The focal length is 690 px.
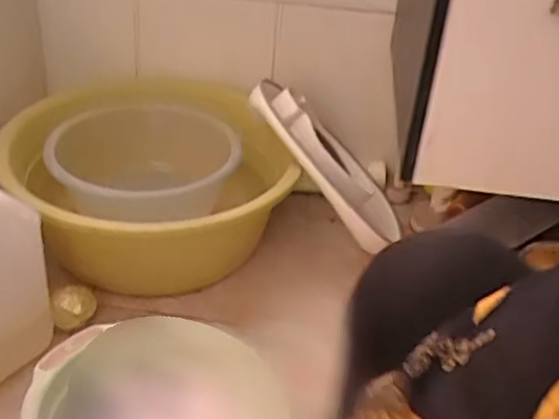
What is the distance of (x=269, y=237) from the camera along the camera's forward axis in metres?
1.17

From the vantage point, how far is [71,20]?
115.8cm

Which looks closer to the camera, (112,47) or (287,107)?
(287,107)

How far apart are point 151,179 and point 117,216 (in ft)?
0.73

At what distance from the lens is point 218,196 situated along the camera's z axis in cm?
100.1

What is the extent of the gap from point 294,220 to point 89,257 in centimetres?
41.2

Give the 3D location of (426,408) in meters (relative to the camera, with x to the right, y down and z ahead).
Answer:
(0.057, 0.077, 0.267)

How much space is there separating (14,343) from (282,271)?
0.40 metres

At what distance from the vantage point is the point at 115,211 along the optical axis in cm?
96.2

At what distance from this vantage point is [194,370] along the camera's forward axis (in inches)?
31.18

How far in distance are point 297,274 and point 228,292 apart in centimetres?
11.7

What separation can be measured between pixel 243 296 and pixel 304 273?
0.11 m

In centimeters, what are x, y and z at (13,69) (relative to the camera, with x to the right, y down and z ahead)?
(-48.4, -25.5, 125.2)

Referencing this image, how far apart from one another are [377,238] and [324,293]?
0.12 metres

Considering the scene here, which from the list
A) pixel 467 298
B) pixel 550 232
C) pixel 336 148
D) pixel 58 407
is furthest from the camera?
pixel 336 148

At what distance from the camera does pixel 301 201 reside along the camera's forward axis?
1.32 metres

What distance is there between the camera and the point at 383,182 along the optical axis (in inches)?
51.20

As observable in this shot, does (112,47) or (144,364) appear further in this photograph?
(112,47)

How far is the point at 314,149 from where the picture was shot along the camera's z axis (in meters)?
1.05

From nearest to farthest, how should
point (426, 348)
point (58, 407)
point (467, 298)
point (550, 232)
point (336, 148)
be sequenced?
point (426, 348)
point (467, 298)
point (58, 407)
point (550, 232)
point (336, 148)

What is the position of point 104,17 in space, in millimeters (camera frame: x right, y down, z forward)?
(-291, -320, 1150)

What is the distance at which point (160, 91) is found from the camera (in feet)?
4.17

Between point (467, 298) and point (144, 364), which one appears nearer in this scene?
point (467, 298)
